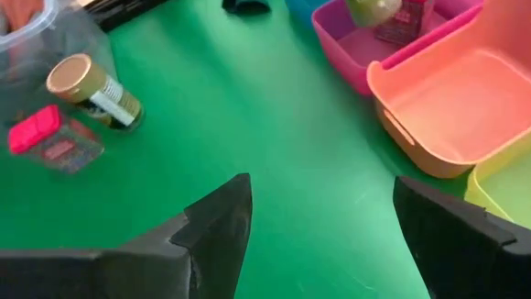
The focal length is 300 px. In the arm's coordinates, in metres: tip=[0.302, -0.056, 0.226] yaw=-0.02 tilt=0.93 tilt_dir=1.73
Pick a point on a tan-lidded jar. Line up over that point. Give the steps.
Tan-lidded jar: pixel (80, 83)
Where the gripper would land: (358, 268)
Offset right in the picture ≈ -0.303 m
Offset up in the picture ≈ 0.194 m
Picture right, in the arm's axes = (cos(yaw), sin(yaw)) = (cos(-0.02), sin(-0.02)) = (1.000, -0.020)
Picture up, in the arm's axes = (-sin(yaw), cos(yaw)) = (0.020, 1.000)
Move = offset right × picture right + offset up × picture up = -0.303 × (1.000, -0.020) + 0.194 × (0.020, 1.000) = (-0.299, 0.200) m
Target = tip + move = (0.302, -0.056) + (-0.299, 0.200) = (0.003, 0.144) m
Distance to move = √((-0.299)² + 0.200²) = 0.360 m
Lined up before the move (within 0.02 m)? 0.360 ≥ 0.02, so no
